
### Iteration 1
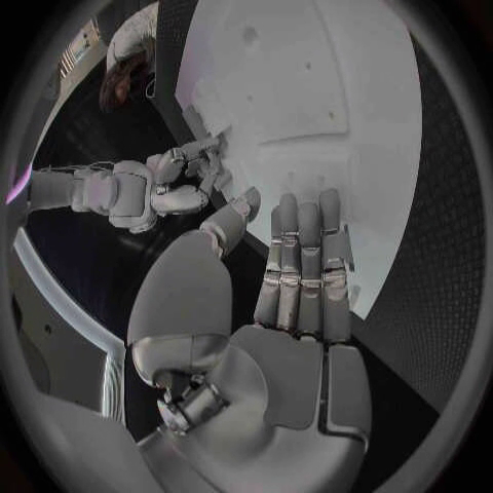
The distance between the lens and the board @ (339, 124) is 68mm.
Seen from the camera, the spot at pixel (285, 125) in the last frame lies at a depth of 103mm.
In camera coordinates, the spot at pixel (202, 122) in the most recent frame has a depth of 194mm.

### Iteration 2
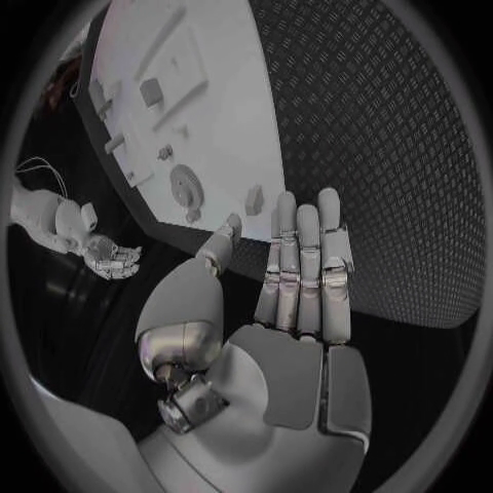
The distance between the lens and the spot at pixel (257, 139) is 113mm.
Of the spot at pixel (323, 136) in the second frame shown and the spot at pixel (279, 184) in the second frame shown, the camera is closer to the spot at pixel (323, 136) in the second frame shown.
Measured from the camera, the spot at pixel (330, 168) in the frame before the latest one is 98mm away.
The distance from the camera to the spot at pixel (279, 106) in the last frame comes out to 89mm.
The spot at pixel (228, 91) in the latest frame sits 92mm from the camera.
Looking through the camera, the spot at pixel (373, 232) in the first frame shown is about 99mm away.
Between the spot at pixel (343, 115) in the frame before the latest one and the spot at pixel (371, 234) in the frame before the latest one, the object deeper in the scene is the spot at pixel (371, 234) in the frame before the latest one.
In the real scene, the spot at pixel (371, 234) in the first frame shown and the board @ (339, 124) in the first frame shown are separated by 87mm, point to point.
